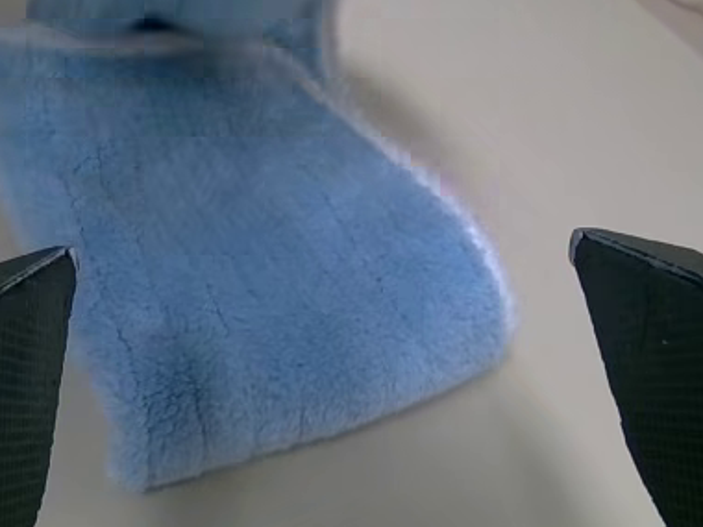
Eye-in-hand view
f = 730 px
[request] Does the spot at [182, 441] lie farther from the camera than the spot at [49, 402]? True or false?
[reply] True
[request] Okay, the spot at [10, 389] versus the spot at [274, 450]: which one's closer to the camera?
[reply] The spot at [10, 389]
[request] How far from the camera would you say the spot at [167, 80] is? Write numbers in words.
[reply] Twenty-five centimetres
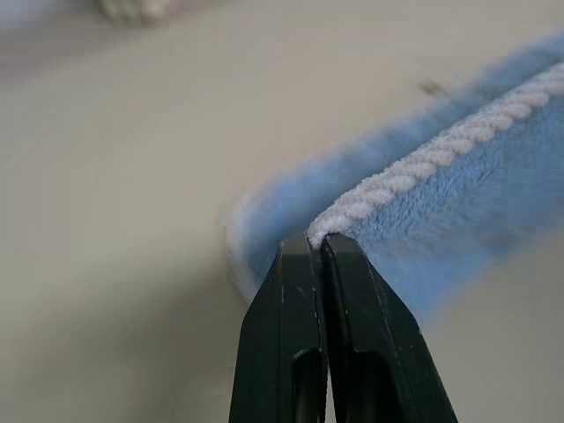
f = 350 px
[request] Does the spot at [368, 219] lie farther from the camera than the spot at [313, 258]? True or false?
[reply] True
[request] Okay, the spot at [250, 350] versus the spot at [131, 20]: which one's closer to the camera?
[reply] The spot at [250, 350]
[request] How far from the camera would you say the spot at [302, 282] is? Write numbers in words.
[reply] Seven centimetres
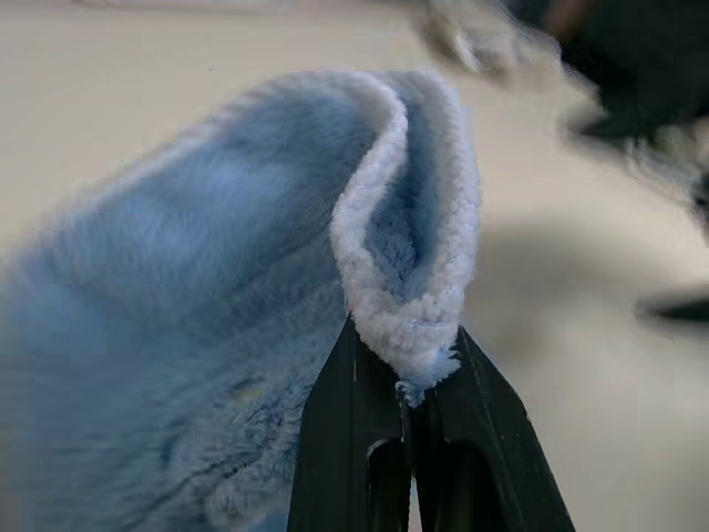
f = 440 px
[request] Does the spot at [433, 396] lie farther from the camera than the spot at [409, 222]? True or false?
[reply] False
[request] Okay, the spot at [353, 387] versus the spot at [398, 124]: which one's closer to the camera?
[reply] The spot at [353, 387]
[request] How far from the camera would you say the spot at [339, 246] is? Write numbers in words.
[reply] Seven centimetres
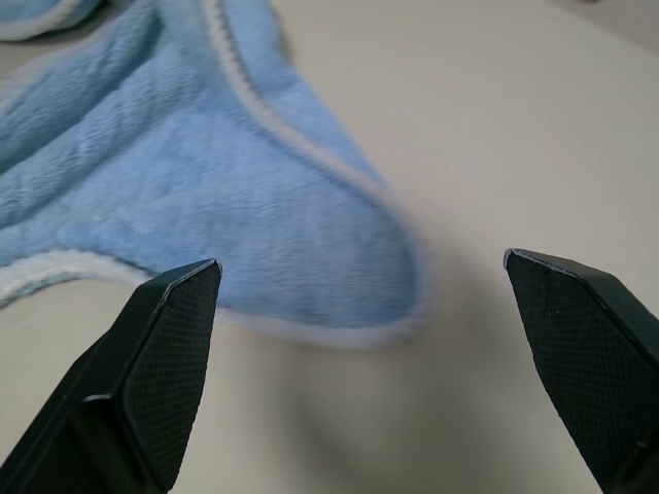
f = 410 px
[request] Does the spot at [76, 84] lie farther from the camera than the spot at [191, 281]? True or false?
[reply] True
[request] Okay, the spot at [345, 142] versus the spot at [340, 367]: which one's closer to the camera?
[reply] The spot at [340, 367]
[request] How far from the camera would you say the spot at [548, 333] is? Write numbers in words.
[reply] Eight centimetres
